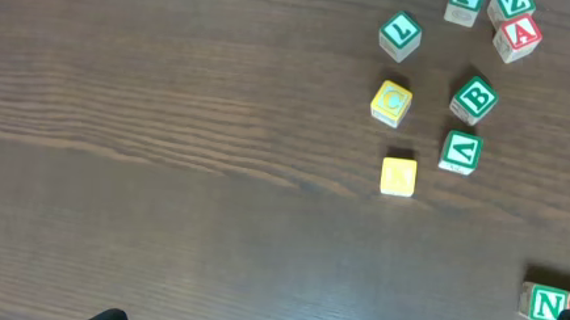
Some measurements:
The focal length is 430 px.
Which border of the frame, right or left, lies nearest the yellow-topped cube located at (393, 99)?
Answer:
right
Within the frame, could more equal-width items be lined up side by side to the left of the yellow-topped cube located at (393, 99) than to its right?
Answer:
yes
